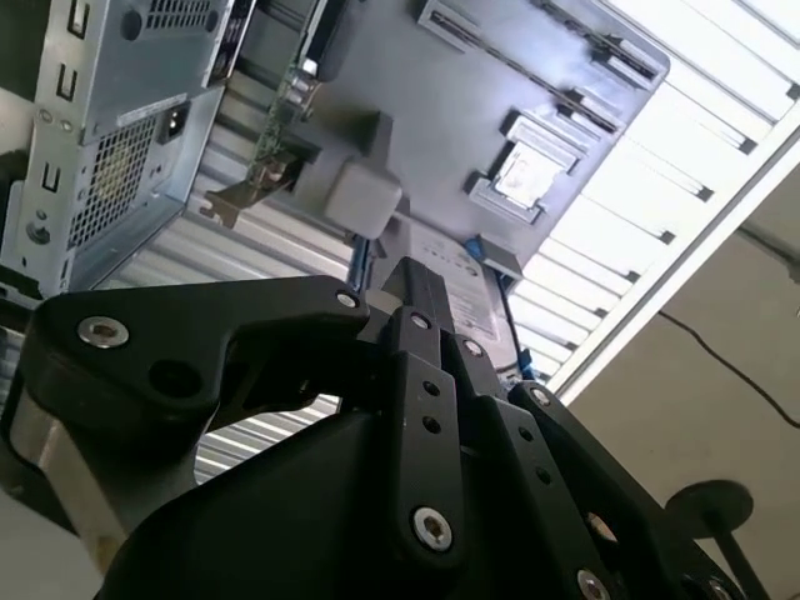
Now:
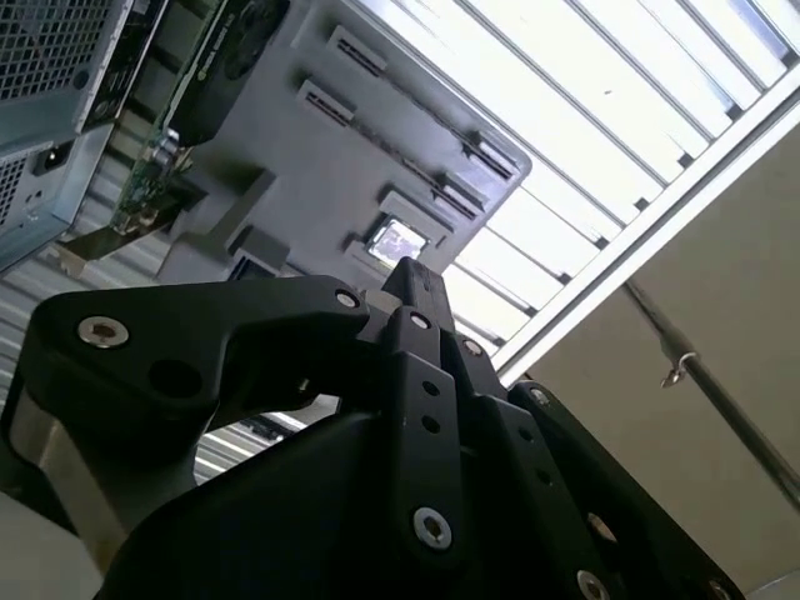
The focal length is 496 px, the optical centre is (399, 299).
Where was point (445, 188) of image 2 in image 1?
[582, 101]
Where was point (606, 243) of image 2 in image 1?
[754, 145]
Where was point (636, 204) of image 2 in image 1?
[789, 93]
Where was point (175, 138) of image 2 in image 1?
[310, 71]
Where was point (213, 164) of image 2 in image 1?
[328, 113]
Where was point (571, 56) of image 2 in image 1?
out of view
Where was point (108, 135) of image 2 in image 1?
[218, 101]
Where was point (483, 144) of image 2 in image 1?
[623, 42]
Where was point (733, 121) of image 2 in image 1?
out of view
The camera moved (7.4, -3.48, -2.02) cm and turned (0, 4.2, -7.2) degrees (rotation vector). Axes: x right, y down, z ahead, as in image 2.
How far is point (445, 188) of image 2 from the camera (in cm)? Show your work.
Same point in image 1: (582, 101)
Lens distortion: small
Without the rotation = (582, 101) rotated by (0, -4.2, 7.2) degrees = (564, 128)
Disparity in x = 564 - 445 = 119 px
Pixels from centre = 564 - 399 = 165 px
Depth = (focal length · move right - pixels from centre · move ahead) / disparity = (496 · 7.4 - 165 · (-2.02)) / 119 = (3670.4 - (-333.3)) / 119 = 4003.7 / 119 = 33.6 cm
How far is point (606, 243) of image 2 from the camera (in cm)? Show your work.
Same point in image 1: (754, 145)
Lens distortion: small
Without the rotation = (754, 145) rotated by (0, -4.2, 7.2) degrees = (717, 194)
Disparity in x = 717 - 606 = 111 px
Pixels from centre = 717 - 399 = 318 px
Depth = (focal length · move right - pixels from centre · move ahead) / disparity = (496 · 7.4 - 318 · (-2.02)) / 111 = (3670.4 - (-642.36)) / 111 = 4312.76 / 111 = 38.9 cm
